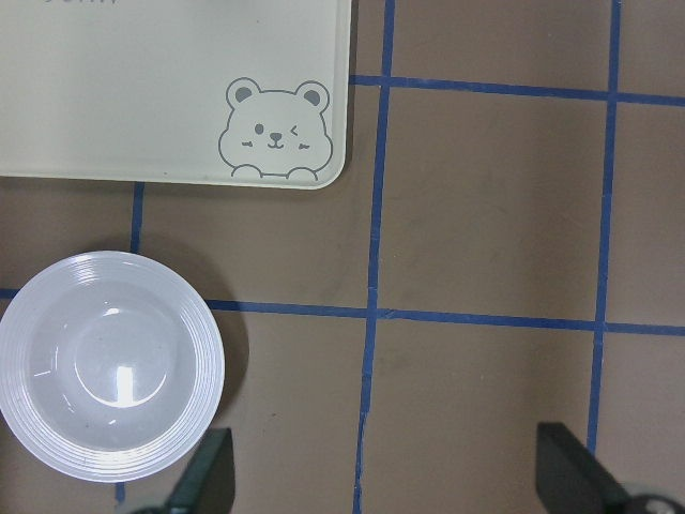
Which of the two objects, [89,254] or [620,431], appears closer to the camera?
[89,254]

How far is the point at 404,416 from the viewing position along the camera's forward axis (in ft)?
1.68

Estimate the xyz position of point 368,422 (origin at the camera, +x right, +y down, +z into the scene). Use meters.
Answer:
(0.025, 0.170, 0.511)

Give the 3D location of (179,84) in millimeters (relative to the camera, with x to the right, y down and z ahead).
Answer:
(-168, -176, 505)

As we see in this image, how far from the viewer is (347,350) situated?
1.676ft

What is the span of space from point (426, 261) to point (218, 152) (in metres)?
0.24

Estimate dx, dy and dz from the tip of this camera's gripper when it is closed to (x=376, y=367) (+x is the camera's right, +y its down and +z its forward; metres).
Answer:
(0.021, 0.056, 0.351)

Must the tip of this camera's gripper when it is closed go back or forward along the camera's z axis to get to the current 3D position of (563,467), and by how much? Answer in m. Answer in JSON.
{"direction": "back", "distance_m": 0.032}

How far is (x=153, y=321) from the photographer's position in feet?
1.63

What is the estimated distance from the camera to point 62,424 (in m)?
0.48

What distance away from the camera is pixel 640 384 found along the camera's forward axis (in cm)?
51.6

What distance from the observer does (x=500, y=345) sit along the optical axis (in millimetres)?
514

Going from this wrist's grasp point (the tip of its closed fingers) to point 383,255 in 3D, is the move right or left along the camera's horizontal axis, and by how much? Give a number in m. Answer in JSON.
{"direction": "right", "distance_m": 0.028}

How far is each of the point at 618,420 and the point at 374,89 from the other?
42.6cm

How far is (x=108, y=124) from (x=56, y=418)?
0.29m

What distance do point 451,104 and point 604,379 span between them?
326 mm

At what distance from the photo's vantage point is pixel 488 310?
0.51 m

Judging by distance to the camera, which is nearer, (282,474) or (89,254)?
(89,254)

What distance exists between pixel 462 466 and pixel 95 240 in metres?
0.44

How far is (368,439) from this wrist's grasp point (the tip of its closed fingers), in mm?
374

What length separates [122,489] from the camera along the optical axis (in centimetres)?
50.6

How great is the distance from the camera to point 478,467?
51.3cm

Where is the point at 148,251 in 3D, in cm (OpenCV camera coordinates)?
(-20.0, -0.6, 50.8)

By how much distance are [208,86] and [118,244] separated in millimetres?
185
